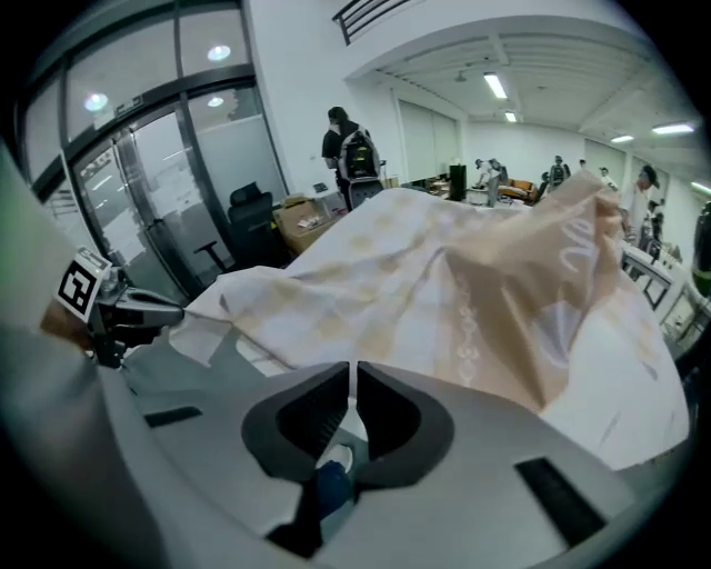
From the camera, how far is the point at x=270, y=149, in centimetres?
about 174.1 cm

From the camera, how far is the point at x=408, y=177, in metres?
about 3.064 m

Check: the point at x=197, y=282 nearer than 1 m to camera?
no

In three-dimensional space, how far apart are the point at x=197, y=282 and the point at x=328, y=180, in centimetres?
about 226.1 cm

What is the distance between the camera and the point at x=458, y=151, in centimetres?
about 414.0 cm

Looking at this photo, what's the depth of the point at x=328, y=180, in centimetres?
about 211.3 cm

